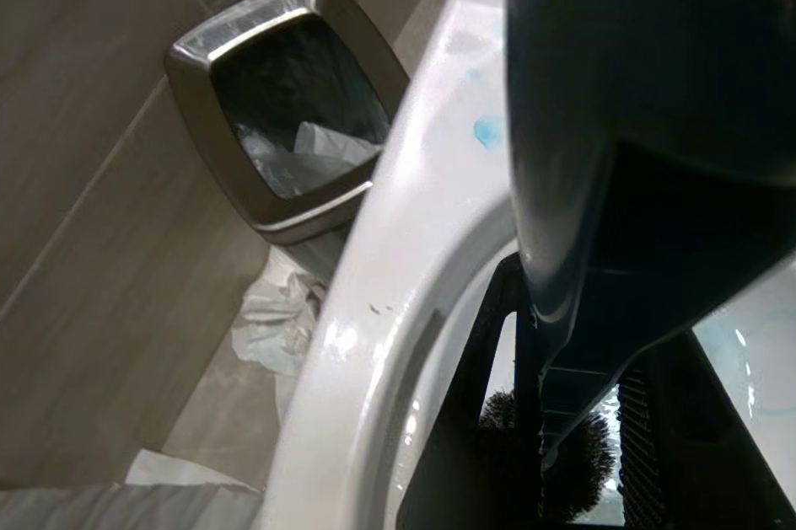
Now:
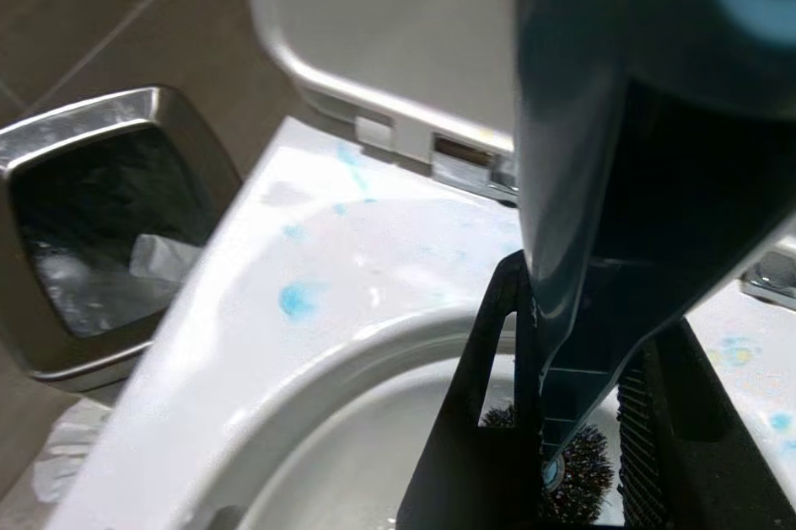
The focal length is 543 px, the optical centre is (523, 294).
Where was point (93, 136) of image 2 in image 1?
[269, 28]
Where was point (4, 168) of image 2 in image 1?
[205, 60]
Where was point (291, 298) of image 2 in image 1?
[482, 130]
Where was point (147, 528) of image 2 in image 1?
[396, 306]
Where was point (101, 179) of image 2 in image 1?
[272, 70]
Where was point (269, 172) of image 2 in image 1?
[452, 22]
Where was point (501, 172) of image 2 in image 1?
hidden
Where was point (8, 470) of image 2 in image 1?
[216, 332]
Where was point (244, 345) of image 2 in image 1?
[450, 168]
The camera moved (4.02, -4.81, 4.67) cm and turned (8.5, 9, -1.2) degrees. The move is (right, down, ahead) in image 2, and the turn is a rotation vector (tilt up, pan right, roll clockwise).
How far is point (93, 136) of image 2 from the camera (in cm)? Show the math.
Match in image 1: (269, 28)
Lens distortion: small
Without the rotation = (269, 28) rotated by (-8.5, -9, 1.2) degrees = (181, 97)
Parallax in x = 181 - 93 = 88 px
Pixels from centre = 181 - 523 = -342 px
Depth = (focal length * move right - pixels from centre * move ahead) / parallax = (543 * 4.02 - (-342) * 4.67) / 88 = (2182.86 - (-1597.14)) / 88 = 3780 / 88 = 43.0 cm
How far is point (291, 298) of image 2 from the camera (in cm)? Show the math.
Match in image 1: (482, 130)
Lens distortion: small
Without the rotation = (482, 130) rotated by (-8.5, -9, 1.2) degrees = (400, 210)
Parallax in x = 400 - 291 = 109 px
Pixels from centre = 400 - 523 = -123 px
Depth = (focal length * move right - pixels from centre * move ahead) / parallax = (543 * 4.02 - (-123) * 4.67) / 109 = (2182.86 - (-574.41)) / 109 = 2757.27 / 109 = 25.3 cm
